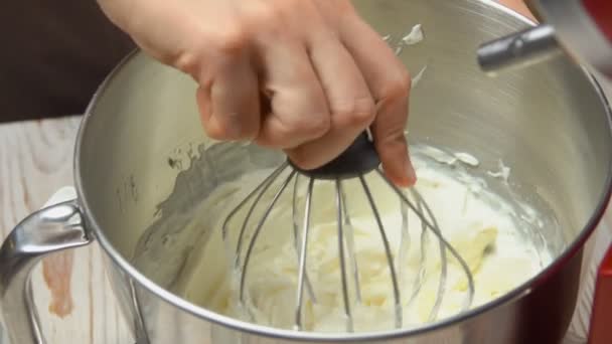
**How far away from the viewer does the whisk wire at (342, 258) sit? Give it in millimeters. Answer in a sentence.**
The whisk wire at (342, 258) lies at roughly 566 mm from the camera.

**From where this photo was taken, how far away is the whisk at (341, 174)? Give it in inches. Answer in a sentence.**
The whisk at (341, 174) has a depth from the camera of 20.2 in.

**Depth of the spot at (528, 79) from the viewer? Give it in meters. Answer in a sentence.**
From the viewpoint of this photo, the spot at (528, 79) is 0.605 m away.

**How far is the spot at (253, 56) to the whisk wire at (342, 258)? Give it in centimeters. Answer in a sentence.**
The spot at (253, 56) and the whisk wire at (342, 258) sit about 13.8 cm from each other.

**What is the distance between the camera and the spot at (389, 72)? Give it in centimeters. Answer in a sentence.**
From the lens, the spot at (389, 72) is about 47.7 cm away.

